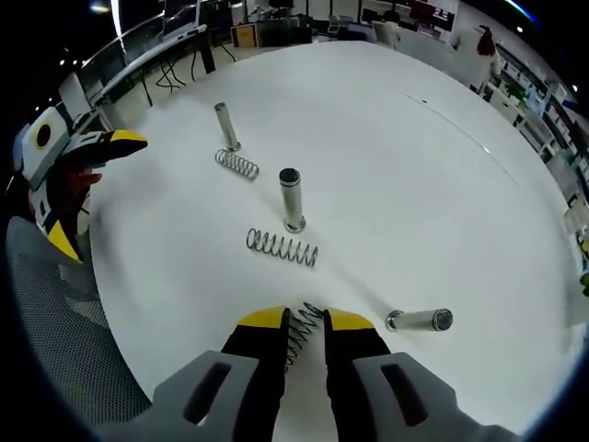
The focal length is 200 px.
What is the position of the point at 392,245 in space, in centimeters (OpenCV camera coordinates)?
(7.3, 1.7, 14.5)

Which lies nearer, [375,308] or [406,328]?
[406,328]

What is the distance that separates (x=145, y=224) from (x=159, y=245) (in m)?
0.038

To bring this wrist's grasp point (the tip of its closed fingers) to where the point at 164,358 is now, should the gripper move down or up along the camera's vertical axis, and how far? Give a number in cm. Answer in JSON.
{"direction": "down", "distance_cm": 4.8}

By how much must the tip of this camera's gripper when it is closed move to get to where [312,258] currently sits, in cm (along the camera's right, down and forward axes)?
(0.3, -3.7, 1.6)

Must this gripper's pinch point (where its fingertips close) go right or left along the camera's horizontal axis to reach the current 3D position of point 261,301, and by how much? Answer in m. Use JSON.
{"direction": "left", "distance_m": 0.033}

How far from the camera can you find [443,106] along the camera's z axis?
28.0 cm

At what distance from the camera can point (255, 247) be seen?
0.478 ft

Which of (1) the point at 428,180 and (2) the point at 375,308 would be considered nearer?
(2) the point at 375,308

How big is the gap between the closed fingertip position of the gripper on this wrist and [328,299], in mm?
17

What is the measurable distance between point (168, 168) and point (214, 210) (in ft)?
0.347

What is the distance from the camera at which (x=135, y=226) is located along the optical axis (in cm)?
15.6

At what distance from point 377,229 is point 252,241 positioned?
0.101 meters

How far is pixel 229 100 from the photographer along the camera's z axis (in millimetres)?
259

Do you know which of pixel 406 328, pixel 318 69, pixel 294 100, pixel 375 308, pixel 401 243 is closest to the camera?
pixel 406 328

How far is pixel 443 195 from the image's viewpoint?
168 millimetres

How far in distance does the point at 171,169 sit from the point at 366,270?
0.234 metres

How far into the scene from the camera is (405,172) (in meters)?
0.181

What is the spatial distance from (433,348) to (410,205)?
0.129 meters

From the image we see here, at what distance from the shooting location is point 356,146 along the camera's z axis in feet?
0.645

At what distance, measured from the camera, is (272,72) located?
31.8 cm

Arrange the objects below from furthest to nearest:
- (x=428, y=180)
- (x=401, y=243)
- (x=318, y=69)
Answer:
(x=318, y=69) → (x=428, y=180) → (x=401, y=243)

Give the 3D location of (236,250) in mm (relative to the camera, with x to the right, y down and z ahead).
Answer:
(-51, 20, 145)

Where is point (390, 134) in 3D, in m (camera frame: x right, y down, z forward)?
(0.112, -0.114, 0.210)

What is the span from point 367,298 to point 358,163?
0.129 m

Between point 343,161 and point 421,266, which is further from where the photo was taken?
point 343,161

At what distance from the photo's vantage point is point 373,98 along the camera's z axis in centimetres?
25.7
